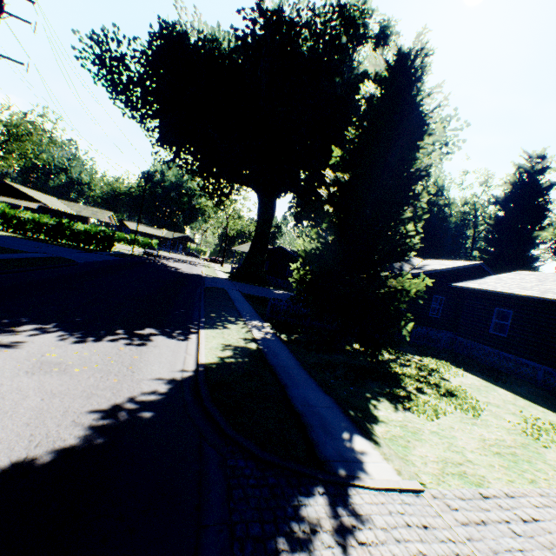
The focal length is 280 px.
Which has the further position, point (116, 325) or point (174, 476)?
point (116, 325)

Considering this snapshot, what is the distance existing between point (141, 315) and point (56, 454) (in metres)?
7.70

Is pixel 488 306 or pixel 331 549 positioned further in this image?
pixel 488 306

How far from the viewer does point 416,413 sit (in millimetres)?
7488

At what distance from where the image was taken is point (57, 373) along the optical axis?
217 inches

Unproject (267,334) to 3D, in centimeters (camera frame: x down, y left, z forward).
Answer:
(244, 46, 1190)

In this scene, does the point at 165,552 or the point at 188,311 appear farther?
the point at 188,311

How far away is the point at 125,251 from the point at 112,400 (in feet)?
148

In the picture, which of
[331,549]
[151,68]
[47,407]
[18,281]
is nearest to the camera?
[331,549]

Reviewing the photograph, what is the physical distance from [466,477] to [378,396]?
302 cm

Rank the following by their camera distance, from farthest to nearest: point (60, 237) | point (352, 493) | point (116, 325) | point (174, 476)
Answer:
point (60, 237), point (116, 325), point (352, 493), point (174, 476)

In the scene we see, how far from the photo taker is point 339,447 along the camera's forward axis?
501 cm

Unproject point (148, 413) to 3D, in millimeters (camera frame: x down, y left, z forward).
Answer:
(2384, 2277, 4906)

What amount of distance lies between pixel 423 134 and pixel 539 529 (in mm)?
11973

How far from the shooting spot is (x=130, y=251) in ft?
155

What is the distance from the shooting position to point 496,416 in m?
8.66

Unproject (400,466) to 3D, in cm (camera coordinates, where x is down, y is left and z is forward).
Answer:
(332, -216, 488)

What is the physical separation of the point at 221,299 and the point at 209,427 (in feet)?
46.0

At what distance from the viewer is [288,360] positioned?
9234 millimetres

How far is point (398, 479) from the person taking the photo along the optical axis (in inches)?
179

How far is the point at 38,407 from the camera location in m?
4.43

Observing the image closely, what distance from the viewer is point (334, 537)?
3.29 m

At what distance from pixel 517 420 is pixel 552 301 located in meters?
9.54
